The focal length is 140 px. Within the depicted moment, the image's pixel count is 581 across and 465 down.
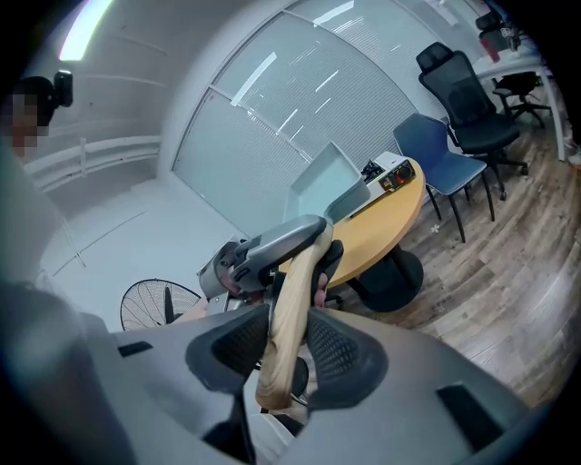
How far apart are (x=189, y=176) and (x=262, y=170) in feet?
3.027

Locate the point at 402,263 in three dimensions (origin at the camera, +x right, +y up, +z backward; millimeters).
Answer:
(628, -169, -641)

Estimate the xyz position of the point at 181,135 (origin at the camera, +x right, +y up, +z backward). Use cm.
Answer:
(-119.2, 106.5, -106.1)

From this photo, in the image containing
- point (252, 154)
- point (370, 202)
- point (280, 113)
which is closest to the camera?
point (370, 202)

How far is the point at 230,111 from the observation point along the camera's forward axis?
94.0 cm

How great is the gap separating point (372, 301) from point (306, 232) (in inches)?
43.85

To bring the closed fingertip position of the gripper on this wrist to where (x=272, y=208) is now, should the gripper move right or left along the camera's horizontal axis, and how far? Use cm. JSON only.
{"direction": "left", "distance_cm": 17.5}

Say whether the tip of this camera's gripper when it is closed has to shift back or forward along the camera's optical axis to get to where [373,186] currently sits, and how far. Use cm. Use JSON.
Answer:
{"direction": "forward", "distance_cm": 33.9}

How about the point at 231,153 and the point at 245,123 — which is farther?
the point at 231,153

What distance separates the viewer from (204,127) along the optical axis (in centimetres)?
103.2

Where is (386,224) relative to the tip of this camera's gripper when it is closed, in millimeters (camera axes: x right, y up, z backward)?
(293, 80, -258)

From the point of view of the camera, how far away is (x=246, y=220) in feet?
4.789

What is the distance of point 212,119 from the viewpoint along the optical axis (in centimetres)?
98.7

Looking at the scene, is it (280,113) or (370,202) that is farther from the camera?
(280,113)

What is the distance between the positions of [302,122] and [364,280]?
143.6 cm

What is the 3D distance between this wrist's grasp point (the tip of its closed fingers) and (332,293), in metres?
1.369

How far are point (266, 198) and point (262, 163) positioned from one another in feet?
1.097

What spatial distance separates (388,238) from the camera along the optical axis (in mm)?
328

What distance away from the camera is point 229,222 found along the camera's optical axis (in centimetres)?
151.2

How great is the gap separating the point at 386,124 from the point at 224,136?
4.670 ft

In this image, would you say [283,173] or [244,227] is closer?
[283,173]

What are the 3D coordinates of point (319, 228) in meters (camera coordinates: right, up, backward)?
(0.023, 0.004, -0.111)

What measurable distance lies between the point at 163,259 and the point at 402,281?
6.429ft

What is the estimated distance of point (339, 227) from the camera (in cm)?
59.0

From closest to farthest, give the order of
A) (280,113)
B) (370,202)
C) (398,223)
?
(398,223) → (370,202) → (280,113)

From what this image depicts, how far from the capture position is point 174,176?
4.346 ft

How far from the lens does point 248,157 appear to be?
3.735 ft
